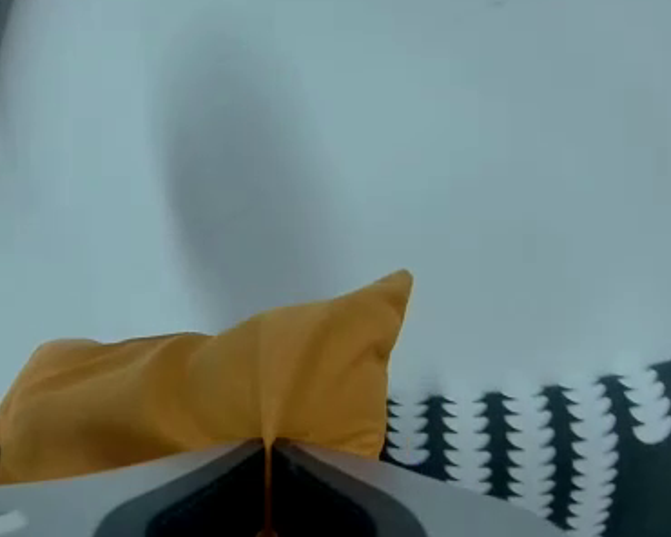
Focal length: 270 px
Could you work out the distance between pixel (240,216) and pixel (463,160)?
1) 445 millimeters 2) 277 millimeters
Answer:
2
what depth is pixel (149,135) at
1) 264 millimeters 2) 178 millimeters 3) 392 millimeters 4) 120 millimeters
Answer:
3
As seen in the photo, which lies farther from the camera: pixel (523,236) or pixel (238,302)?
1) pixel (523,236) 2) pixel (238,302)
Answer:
2
